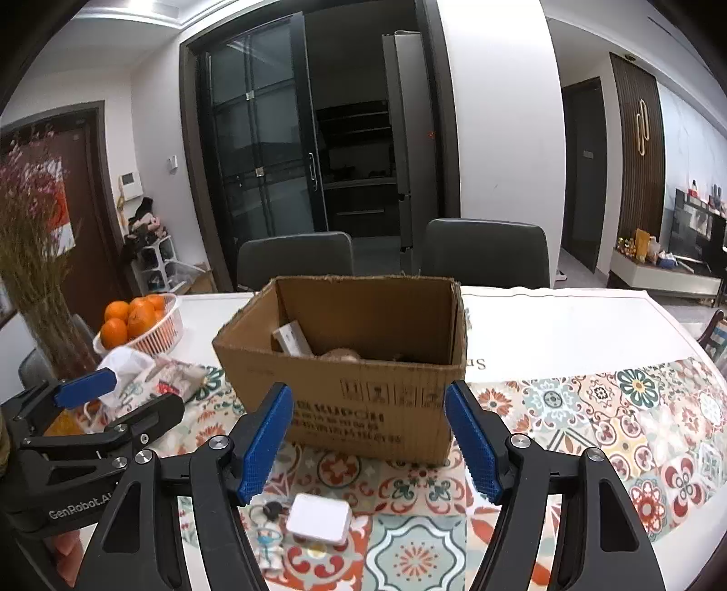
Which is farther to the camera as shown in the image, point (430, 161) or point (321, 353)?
point (430, 161)

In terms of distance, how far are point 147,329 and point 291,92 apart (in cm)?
141.6

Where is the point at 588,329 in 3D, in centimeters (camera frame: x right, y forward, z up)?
(42.2, 41.4, -3.2)

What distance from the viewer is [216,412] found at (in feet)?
1.148

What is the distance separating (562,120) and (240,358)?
1.616 meters

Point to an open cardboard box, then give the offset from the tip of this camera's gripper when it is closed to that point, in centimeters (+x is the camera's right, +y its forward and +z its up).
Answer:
[364, 409], offset (-0.4, 9.7, -4.5)

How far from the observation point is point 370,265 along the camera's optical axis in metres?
2.584

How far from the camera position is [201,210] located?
144.5cm

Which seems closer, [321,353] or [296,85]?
[321,353]

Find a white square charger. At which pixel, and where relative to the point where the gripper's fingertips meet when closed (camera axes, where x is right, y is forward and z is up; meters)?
(321, 518), offset (-0.043, 0.072, -0.149)

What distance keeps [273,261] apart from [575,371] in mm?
741

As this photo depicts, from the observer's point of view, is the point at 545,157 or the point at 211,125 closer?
the point at 545,157

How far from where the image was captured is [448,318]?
0.321 m

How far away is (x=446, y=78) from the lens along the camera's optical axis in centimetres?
91.3

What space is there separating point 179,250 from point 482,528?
210.9 cm

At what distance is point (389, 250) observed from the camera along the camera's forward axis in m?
2.884

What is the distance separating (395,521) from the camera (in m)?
0.212

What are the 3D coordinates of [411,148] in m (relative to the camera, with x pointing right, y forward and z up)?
(0.241, 1.330, 0.901)

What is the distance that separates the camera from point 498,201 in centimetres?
119.3
